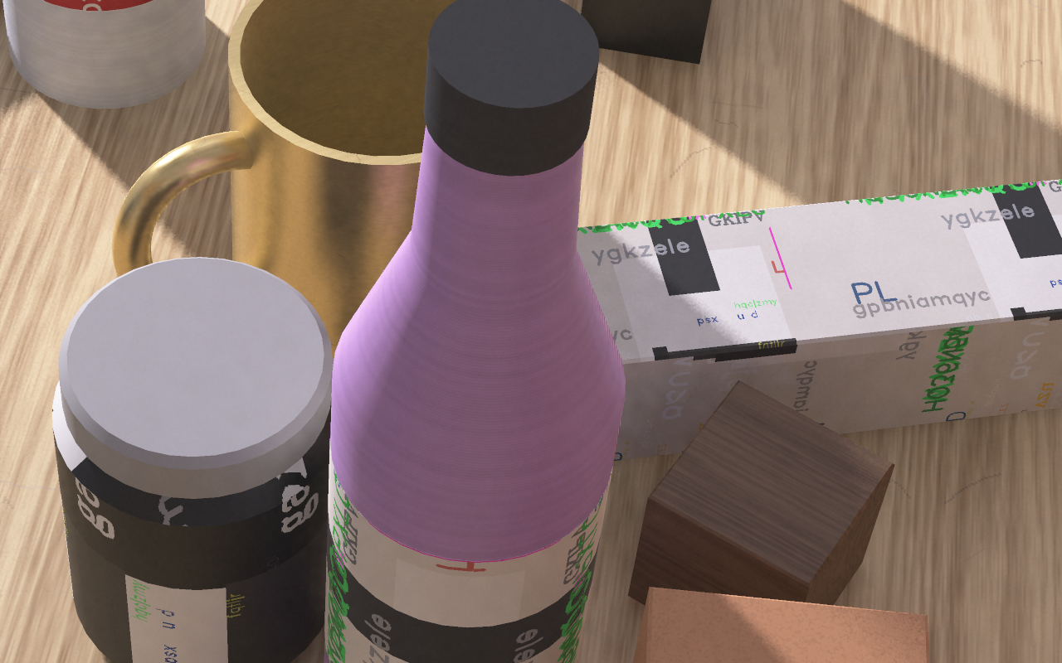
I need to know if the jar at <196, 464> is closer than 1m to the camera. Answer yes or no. yes
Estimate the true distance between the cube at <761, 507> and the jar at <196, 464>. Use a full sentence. The cube at <761, 507> and the jar at <196, 464> sit about 0.146m from each other.
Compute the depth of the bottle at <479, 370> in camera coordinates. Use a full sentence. In this image, the depth of the bottle at <479, 370> is roughly 0.458m.
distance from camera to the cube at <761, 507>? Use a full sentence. From where the picture was taken, the cube at <761, 507> is about 0.591m away.
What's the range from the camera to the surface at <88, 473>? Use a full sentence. The picture puts the surface at <88, 473> at a depth of 0.541m.
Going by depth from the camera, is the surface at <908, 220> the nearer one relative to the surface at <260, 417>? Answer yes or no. no
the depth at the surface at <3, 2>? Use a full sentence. The distance between the camera and the surface at <3, 2> comes out to 0.715m.
